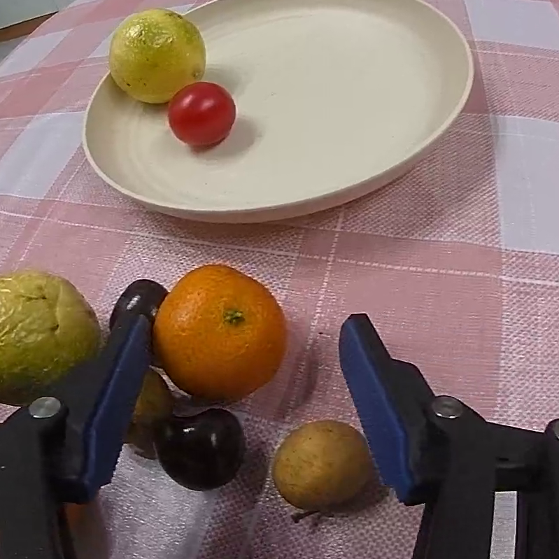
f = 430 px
[request] What gripper opening do I need for the orange at (x=220, y=324)?
[reply] 3.8cm
[request] In terms of depth, which comes first from the camera: the dark fruit at (x=201, y=450) or the plate?
[reply] The dark fruit
